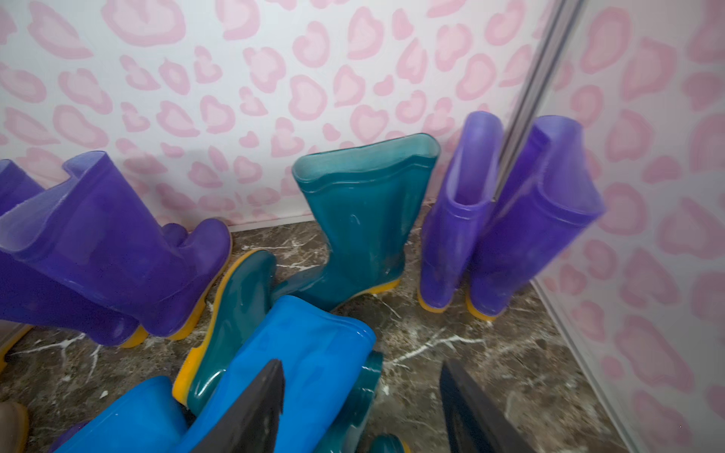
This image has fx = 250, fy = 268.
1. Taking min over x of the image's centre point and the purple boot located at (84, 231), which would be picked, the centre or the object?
The object
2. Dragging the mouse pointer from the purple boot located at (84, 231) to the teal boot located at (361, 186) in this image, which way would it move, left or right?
Right
